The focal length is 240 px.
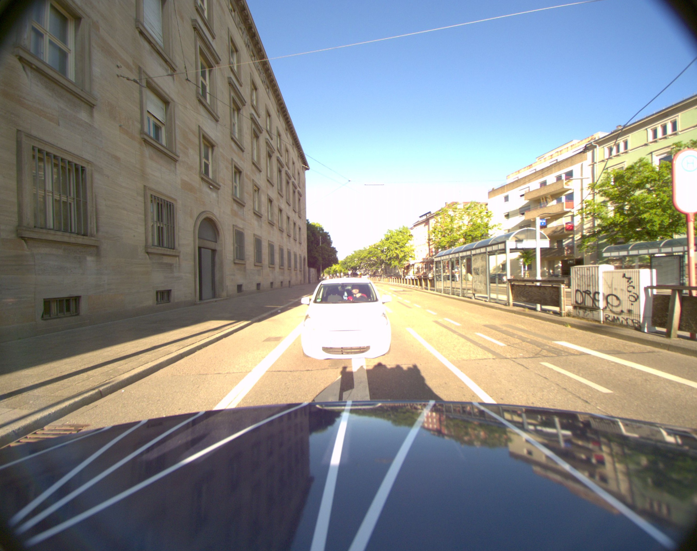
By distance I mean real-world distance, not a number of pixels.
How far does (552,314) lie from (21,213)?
48.3 ft

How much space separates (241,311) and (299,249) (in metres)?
25.1

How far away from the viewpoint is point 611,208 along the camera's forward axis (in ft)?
71.9

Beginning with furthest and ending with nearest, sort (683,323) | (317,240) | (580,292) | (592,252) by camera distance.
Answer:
(317,240) → (592,252) → (580,292) → (683,323)

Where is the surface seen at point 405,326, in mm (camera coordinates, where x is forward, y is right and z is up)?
(7689, 1737, -1521)

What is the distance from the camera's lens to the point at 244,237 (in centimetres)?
1709

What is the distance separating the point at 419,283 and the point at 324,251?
34.4 metres

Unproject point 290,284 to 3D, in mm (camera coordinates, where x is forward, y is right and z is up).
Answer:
(29566, -7239, -747)

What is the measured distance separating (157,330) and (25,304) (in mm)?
2576

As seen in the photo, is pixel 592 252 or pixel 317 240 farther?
pixel 317 240

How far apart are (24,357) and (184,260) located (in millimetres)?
6698

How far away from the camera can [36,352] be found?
511 cm

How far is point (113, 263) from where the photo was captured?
25.2ft

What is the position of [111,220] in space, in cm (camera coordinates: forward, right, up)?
(767, -746, 181)

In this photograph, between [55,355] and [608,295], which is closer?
[55,355]

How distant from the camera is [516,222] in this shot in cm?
3789

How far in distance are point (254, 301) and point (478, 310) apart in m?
12.1

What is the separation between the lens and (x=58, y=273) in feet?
20.4

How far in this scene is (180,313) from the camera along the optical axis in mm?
10158

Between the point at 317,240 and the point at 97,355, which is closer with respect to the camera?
the point at 97,355

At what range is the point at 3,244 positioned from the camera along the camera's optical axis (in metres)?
5.25

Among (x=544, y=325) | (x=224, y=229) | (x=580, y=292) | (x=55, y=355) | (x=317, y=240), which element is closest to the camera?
(x=55, y=355)

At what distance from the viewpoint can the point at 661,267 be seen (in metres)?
13.9
